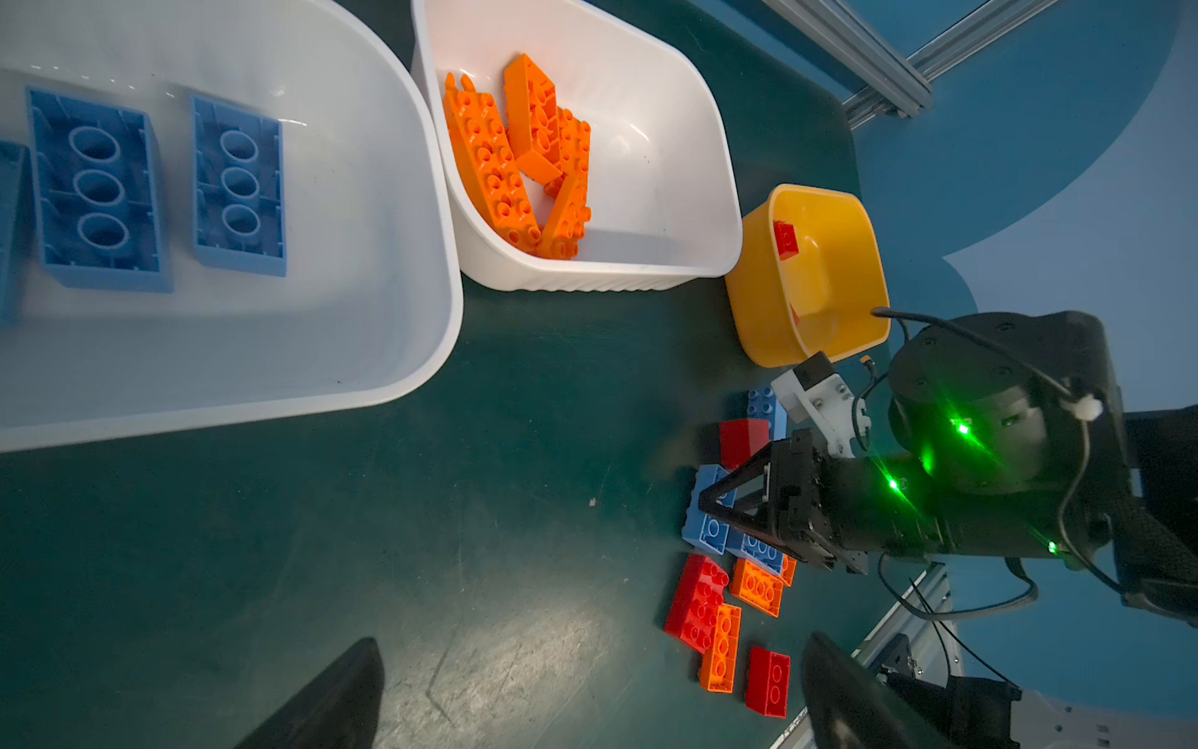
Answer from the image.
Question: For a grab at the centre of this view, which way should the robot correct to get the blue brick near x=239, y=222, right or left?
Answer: Left

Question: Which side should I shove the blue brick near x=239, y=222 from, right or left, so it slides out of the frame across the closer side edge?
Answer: Right

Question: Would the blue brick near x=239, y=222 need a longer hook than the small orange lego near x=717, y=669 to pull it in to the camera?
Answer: No

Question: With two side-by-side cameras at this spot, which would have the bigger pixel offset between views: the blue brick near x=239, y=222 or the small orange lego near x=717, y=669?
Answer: The blue brick

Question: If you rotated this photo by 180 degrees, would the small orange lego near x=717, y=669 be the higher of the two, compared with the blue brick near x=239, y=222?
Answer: Yes

